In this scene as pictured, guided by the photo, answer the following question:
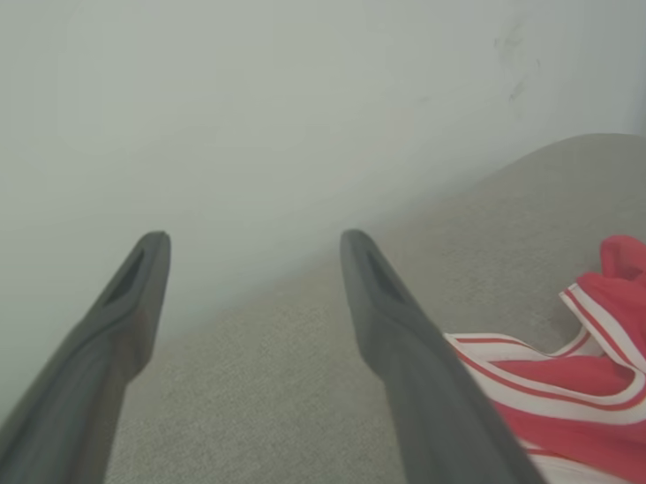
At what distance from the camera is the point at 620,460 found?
0.243 m

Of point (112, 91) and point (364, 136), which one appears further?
point (364, 136)

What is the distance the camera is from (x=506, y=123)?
0.774 m

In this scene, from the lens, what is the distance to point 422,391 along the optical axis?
0.235 ft

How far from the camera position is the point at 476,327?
0.362m

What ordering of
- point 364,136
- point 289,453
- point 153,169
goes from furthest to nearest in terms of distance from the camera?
point 364,136 > point 153,169 > point 289,453

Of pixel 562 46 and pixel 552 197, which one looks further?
pixel 562 46

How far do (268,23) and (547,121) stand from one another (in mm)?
593

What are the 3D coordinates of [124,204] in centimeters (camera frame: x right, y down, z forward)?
(-22.8, -4.2, 47.4)

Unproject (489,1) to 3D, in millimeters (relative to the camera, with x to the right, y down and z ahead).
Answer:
(247, -360, 649)

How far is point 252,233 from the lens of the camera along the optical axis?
58.3 centimetres

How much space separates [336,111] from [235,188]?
0.569ft

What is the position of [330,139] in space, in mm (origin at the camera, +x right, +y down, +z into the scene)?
(9, -142, 594)

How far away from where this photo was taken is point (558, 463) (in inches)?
10.15

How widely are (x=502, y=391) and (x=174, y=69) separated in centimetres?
42.4

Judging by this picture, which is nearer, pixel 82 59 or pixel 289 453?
pixel 289 453

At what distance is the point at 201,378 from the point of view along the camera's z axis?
36.1cm

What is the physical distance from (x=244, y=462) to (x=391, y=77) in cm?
51.5

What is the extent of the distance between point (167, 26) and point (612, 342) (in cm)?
46.8

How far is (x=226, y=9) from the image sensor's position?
17.82 inches

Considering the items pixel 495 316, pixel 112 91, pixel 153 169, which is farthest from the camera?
pixel 153 169

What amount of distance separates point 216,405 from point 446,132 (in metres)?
0.555

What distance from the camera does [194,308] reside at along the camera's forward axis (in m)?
0.578
